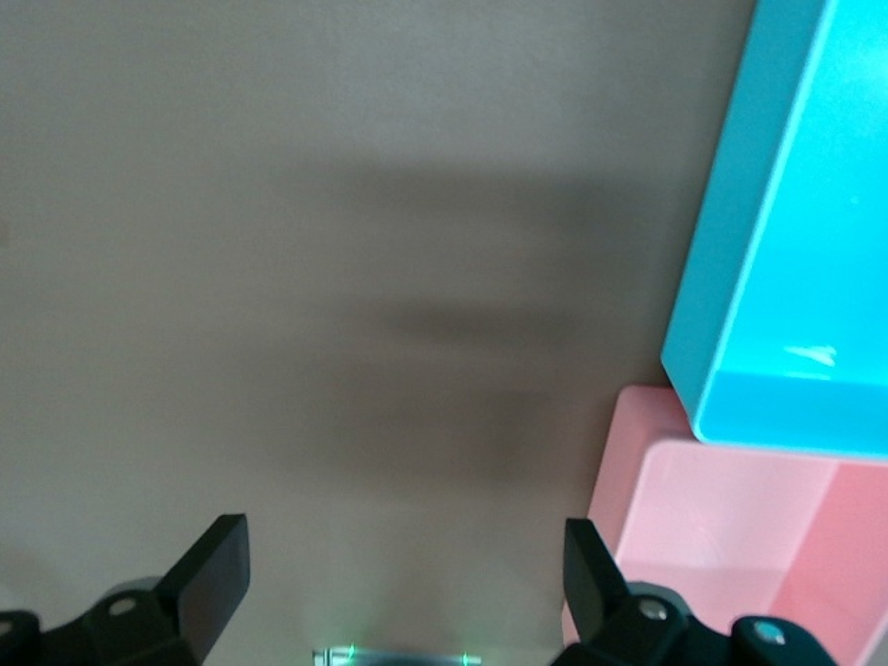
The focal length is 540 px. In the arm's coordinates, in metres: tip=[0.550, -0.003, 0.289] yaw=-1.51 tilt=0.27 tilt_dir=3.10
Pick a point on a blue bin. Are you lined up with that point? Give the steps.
Blue bin: pixel (791, 276)
Where the gripper would land: (440, 275)
Error right in the picture ≈ 0.280 m
Error up in the picture ≈ -0.002 m
Picture right, in the arm's axes = (cos(yaw), sin(yaw)) = (cos(-1.51), sin(-1.51)) = (0.061, -0.998)
Picture up, in the arm's axes = (-sin(yaw), cos(yaw)) = (0.998, 0.061)
Move = error right × picture right + error up × picture up = 0.280 × (0.061, -0.998) + (-0.002) × (0.998, 0.061) = (0.015, -0.280) m
Goal = tip + move = (0.550, -0.003) + (0.015, -0.280) = (0.565, -0.283) m
Distance to move = √(0.015² + (-0.280)²) = 0.280 m
Lined up (within 0.02 m)? 0.280 ≥ 0.02, so no
